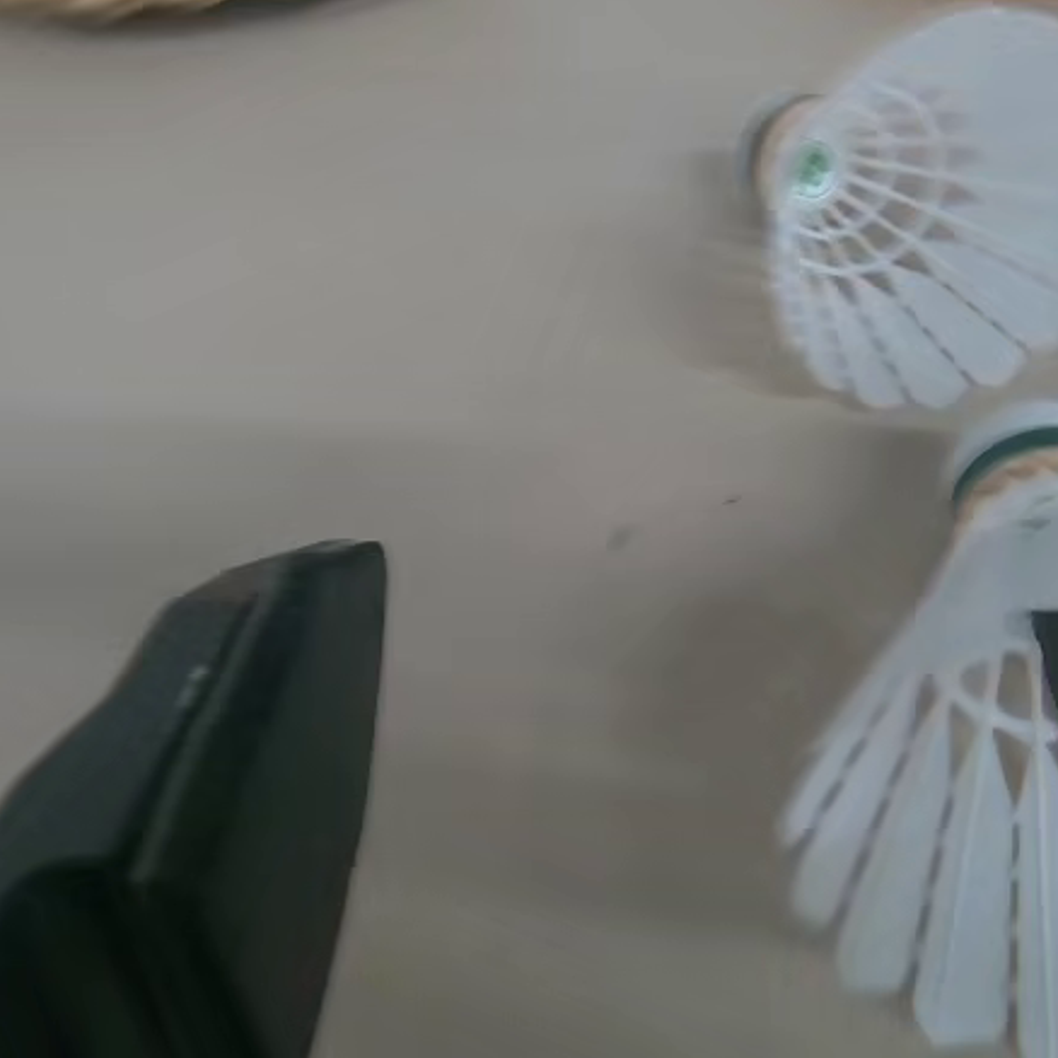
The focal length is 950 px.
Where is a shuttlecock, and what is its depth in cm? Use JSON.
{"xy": [948, 196], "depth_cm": 18.6}
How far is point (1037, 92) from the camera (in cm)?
17.3
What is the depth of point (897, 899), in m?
0.12
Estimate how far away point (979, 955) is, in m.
0.11
